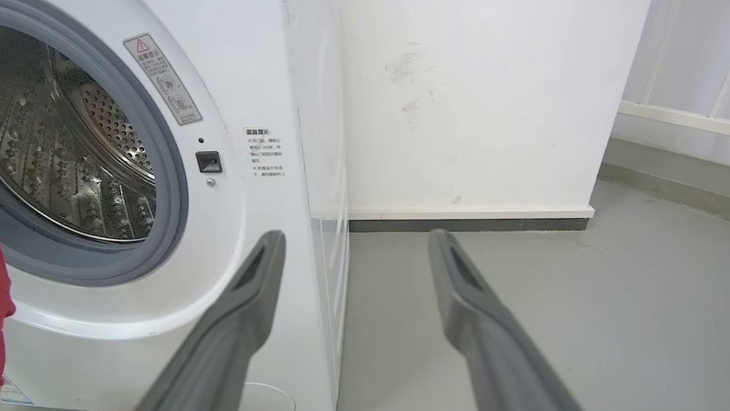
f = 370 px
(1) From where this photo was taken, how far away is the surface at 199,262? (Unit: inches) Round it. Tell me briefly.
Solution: It's 17 inches away.
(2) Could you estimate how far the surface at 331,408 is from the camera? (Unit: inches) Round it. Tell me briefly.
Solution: Looks like 22 inches.
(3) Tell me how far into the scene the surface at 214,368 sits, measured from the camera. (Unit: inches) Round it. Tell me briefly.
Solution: 3 inches from the camera.
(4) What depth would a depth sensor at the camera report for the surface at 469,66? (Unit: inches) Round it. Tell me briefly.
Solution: 34 inches, roughly.
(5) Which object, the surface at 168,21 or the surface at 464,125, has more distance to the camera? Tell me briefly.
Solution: The surface at 464,125 sits farther back.
